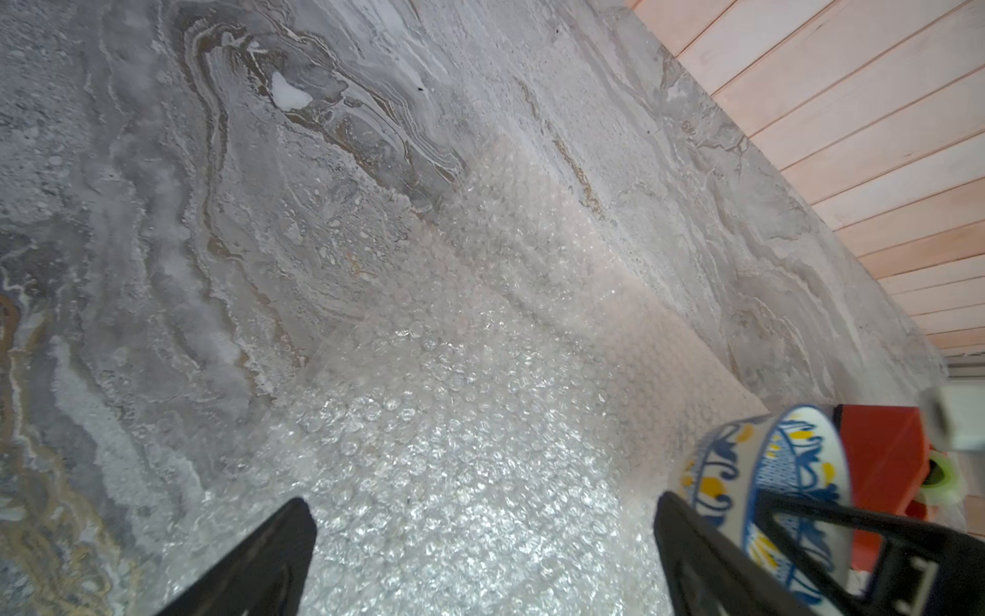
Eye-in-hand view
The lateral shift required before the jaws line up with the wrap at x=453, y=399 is 1.8 centimetres left.
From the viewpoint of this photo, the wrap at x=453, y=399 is 20.3 centimetres away.
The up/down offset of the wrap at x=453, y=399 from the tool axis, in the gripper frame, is 4.5 centimetres down.
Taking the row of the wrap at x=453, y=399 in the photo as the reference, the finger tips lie below it.
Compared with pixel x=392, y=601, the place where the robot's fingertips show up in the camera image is higher.
